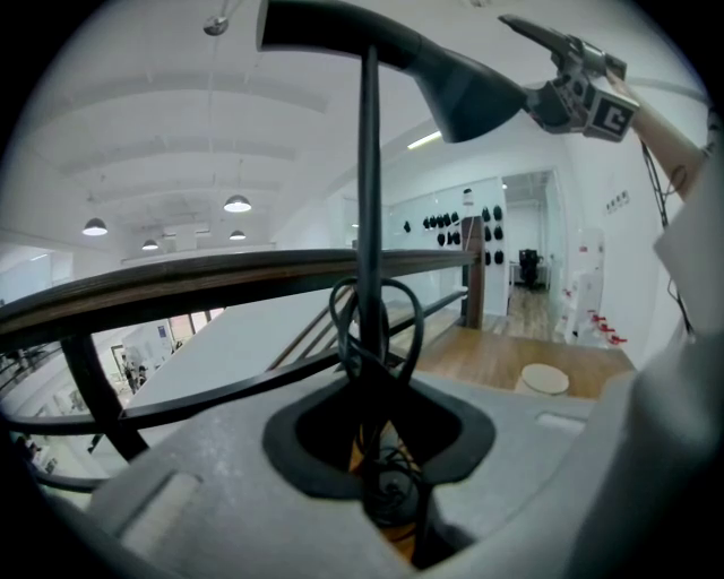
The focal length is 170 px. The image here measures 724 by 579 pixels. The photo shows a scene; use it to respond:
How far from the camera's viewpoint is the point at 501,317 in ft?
8.848

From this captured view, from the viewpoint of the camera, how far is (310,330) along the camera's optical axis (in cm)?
183.8

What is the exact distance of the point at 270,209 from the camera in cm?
521.2

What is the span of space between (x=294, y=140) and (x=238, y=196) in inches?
62.80

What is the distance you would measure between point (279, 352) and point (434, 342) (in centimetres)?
168.4

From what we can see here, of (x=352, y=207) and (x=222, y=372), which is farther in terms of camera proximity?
(x=352, y=207)

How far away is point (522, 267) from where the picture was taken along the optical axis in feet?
16.029

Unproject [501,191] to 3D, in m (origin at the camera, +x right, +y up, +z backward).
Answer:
(2.317, 1.686, -2.336)

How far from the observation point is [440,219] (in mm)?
3250

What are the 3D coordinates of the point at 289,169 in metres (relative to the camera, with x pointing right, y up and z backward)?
(-2.013, 2.950, -3.532)

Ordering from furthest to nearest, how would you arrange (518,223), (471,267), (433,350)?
(518,223), (471,267), (433,350)

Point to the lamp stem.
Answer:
[368, 204]

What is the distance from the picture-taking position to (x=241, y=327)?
140.5cm

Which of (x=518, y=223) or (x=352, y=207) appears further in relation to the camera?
(x=518, y=223)

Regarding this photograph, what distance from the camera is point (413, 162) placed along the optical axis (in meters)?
3.292

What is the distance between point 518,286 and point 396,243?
4739 millimetres

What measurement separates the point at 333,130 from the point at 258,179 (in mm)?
2769

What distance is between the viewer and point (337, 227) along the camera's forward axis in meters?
3.160
